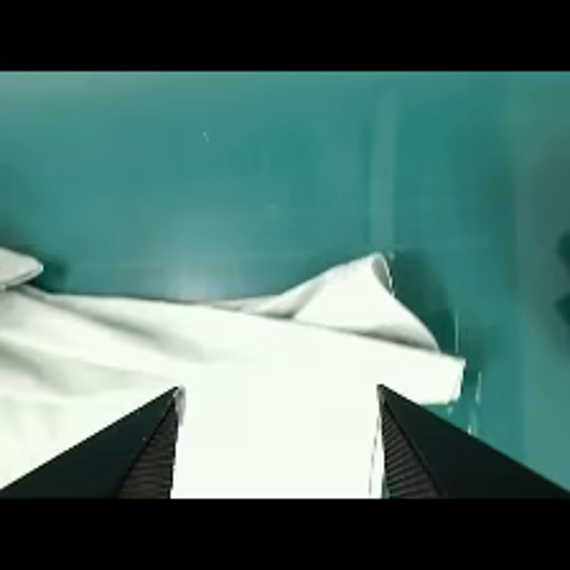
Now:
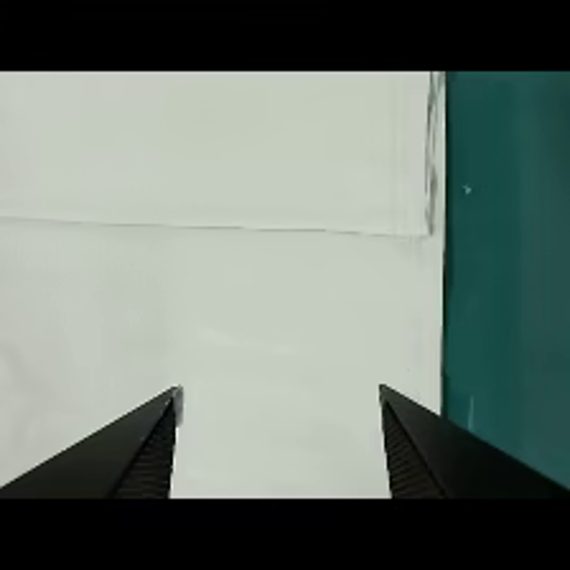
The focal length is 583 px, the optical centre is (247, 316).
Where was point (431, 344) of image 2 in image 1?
[367, 399]
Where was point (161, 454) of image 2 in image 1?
on the gripper
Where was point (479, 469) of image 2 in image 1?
on the gripper
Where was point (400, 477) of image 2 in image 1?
on the gripper
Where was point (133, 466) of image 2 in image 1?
on the gripper
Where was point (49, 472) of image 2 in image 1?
on the gripper
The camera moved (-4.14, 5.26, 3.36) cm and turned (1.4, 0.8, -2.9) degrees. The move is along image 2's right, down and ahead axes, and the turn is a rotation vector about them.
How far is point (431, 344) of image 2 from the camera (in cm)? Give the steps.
Same point in image 1: (367, 399)
Lens distortion: small
Without the rotation = (367, 399) rotated by (-1.4, -0.8, 2.9) degrees = (354, 419)
Disparity in x = 354 - 431 = -77 px
Pixels from centre = 354 - 247 = 107 px
Depth = (focal length * move right - pixels from centre * move ahead) / disparity = (583 * (-4.14) - 107 * 3.36) / (-77) = (-2413.62 - 359.52) / (-77) = -2773.14 / (-77) = 36.0 cm
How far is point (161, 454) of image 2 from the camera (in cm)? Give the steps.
Same point in image 1: it moves with the camera, so can't triangulate
Depth by eye ~ 14.8 cm
